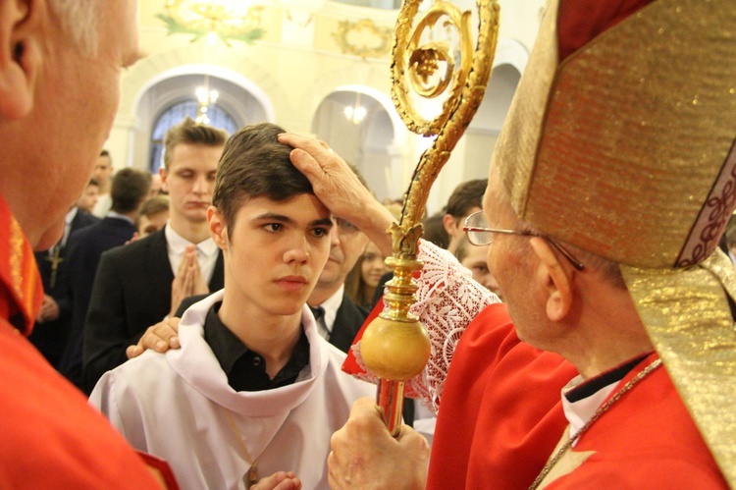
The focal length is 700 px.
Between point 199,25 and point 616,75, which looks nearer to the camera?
point 616,75

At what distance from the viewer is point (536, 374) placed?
5.38ft

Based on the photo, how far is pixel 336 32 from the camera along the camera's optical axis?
1409cm

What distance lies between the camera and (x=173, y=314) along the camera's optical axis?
106 inches

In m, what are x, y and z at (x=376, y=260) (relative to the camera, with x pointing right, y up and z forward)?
(0.05, -0.09, 4.04)

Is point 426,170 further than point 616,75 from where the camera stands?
Yes

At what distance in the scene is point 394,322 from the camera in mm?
1356

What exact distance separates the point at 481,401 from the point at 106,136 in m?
1.12

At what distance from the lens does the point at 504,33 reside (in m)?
9.27

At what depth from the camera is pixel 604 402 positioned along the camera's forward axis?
1.21 m

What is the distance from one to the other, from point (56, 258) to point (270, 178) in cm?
264

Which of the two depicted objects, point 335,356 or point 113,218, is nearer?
point 335,356

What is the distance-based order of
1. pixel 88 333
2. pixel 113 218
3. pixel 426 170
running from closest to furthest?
pixel 426 170, pixel 88 333, pixel 113 218

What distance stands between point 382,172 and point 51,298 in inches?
608

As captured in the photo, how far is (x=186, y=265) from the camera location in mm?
2773

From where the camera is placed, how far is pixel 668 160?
1109 mm

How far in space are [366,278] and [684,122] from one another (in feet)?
10.1

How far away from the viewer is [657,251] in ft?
3.76

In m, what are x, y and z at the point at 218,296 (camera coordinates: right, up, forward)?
(-0.45, -0.15, 2.09)

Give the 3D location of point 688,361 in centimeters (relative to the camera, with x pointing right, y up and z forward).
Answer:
(48, -18, 106)

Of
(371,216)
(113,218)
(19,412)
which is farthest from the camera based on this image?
(113,218)

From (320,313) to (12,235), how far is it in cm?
197

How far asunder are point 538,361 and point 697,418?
0.69 m
